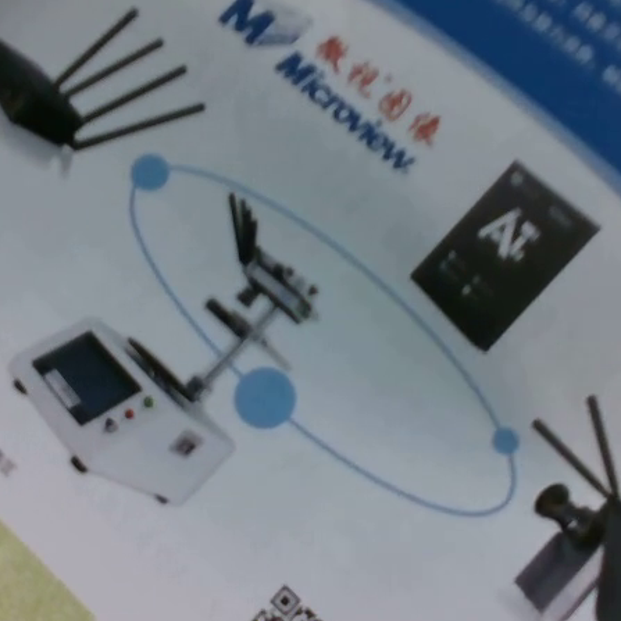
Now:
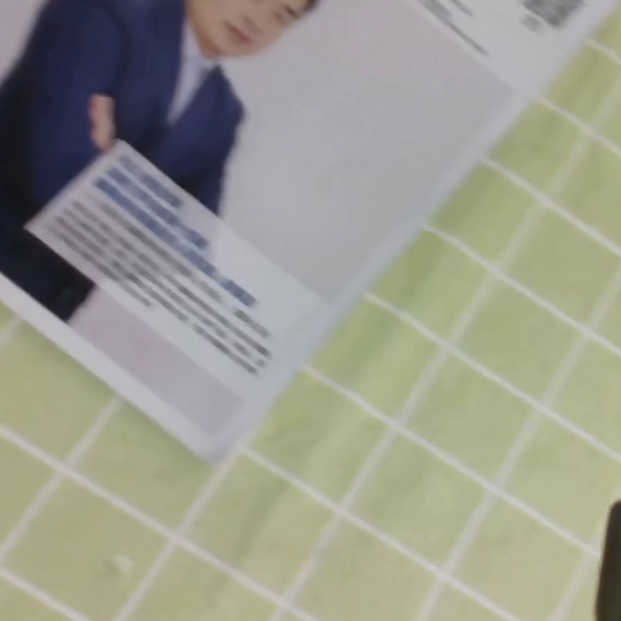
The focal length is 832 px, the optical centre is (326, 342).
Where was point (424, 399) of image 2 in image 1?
out of view
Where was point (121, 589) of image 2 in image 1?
out of view
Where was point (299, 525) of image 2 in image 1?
out of view
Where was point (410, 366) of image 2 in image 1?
out of view
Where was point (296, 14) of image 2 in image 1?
out of view
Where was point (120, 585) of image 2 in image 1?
out of view
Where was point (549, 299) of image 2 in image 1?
out of view
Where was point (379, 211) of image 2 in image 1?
out of view
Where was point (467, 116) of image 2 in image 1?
out of view
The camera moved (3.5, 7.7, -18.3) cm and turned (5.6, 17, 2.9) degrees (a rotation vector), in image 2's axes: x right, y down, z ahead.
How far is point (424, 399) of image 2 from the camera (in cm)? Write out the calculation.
Match in image 1: out of view, so can't triangulate
Estimated depth ~ 33.5 cm
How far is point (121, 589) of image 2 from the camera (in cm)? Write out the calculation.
Match in image 1: out of view, so can't triangulate
Estimated depth ~ 29.8 cm
